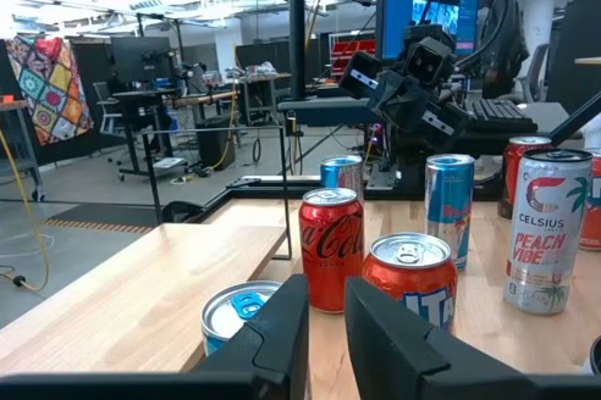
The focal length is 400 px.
> What is the projected distance from the fingertips to the blue-tabbed can at 448,166 along the approach direction?
[A] 0.330m
[B] 0.190m
A
> Distance, please: fingertips to the orange-red can at 411,270.
[A] 0.160m
[B] 0.286m
[C] 0.914m
[D] 0.511m
A
> What's the camera's distance to the red dented cola can at 331,209?
[A] 1.122m
[B] 0.377m
[C] 1.936m
[D] 0.651m
B
> Relative to the gripper, how far over to the left or right is the blue-tabbed can at 448,166?
[A] left by 0.161m
[B] right by 0.161m
B
> Camera view: the red dented cola can at 331,209 left or right of the gripper?
[A] right
[B] left
A
